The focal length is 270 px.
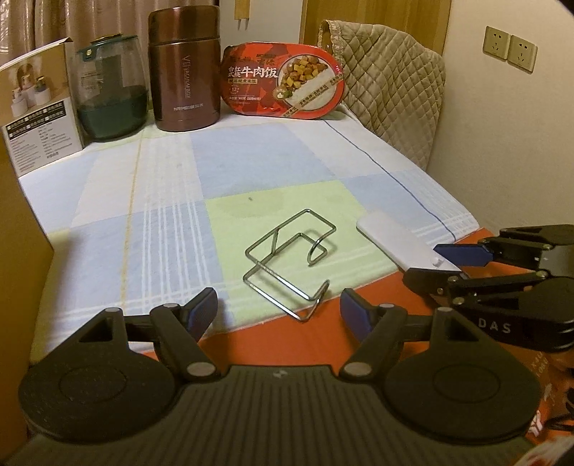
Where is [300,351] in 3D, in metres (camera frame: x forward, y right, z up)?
(0.151, 0.012, -0.075)

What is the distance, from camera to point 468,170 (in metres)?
0.66

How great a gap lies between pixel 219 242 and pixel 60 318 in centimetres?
14.6

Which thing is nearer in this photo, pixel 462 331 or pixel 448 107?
pixel 462 331

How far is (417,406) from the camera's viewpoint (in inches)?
1.69

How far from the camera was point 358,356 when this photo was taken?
0.216 ft

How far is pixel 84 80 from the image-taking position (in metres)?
0.27

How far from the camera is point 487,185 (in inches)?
23.87

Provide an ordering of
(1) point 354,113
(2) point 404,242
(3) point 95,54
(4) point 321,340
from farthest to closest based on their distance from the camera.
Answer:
(1) point 354,113, (3) point 95,54, (2) point 404,242, (4) point 321,340

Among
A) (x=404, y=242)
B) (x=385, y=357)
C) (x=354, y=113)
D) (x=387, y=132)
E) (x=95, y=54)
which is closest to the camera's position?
(x=385, y=357)

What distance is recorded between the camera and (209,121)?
378mm

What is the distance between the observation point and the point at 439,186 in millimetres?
305

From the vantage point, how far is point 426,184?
0.30 meters

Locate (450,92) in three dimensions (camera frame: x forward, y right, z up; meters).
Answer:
(0.626, 0.525, 0.417)

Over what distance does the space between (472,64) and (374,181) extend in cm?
65.4

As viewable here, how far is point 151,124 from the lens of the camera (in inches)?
15.18

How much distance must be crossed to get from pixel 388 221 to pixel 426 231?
0.05 m

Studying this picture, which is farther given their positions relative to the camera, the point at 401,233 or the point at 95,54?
the point at 95,54

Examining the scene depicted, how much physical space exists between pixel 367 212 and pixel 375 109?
15.73 inches

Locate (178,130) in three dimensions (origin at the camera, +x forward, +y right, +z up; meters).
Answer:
(0.362, -0.151, 0.145)

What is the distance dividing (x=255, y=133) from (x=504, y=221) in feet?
2.38

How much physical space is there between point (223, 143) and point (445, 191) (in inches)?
11.77

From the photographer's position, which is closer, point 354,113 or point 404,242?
point 404,242
